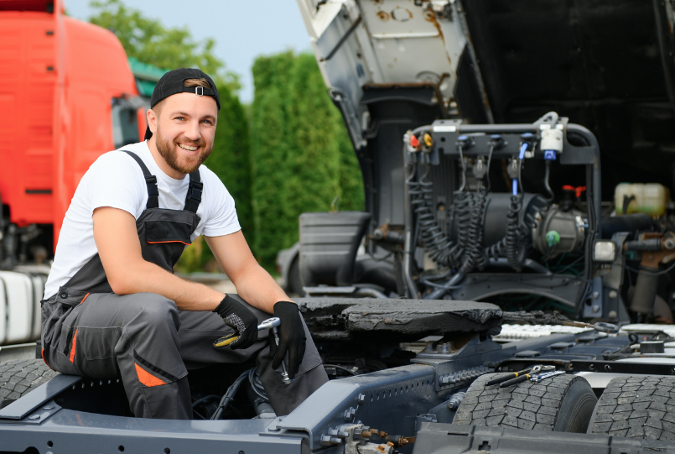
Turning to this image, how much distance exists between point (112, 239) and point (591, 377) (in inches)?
63.9

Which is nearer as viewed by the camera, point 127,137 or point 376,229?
point 376,229

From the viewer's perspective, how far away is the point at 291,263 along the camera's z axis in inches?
331

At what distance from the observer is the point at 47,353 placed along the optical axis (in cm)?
300

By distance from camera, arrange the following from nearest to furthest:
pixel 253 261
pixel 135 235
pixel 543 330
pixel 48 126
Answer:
pixel 135 235, pixel 253 261, pixel 543 330, pixel 48 126

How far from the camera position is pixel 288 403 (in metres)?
3.08

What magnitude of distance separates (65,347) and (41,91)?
6.59 m

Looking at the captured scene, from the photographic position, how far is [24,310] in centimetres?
840

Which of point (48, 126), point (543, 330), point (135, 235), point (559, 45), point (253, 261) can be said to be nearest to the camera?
point (135, 235)

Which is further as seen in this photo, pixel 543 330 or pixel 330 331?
pixel 543 330

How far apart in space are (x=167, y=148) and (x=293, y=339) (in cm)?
73

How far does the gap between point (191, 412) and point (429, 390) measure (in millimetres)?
760

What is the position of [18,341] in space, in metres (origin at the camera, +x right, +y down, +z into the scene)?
(-2.86, 1.02, 8.61)

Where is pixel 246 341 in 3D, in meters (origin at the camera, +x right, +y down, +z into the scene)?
(-0.28, 0.35, 2.92)

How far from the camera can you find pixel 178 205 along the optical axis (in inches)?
126

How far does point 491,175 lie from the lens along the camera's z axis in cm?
614

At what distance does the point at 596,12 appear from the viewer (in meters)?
5.72

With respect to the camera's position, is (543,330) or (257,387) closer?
(257,387)

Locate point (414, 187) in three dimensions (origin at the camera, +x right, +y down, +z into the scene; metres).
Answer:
(0.44, -0.23, 5.48)

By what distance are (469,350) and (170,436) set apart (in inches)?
52.2

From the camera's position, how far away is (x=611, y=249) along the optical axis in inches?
202

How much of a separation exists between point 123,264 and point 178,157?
42 centimetres

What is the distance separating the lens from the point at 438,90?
235 inches
